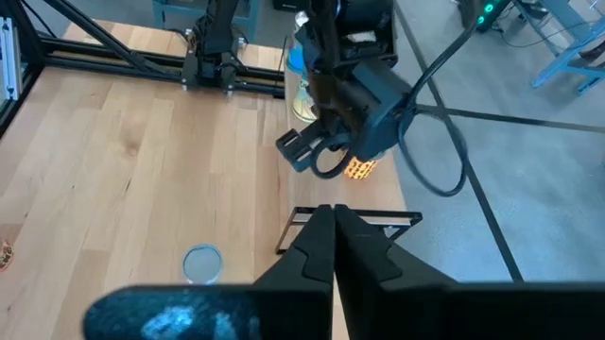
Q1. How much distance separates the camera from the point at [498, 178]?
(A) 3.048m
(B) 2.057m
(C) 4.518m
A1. B

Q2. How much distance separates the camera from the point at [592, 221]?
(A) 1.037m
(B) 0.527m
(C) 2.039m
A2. C

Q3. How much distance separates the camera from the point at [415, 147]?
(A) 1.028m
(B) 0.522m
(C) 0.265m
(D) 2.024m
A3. D

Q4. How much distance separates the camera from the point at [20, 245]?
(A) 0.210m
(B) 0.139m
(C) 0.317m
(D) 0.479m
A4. D

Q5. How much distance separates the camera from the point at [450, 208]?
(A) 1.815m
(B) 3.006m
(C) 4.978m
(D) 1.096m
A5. A

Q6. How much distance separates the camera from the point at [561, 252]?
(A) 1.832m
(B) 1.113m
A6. A

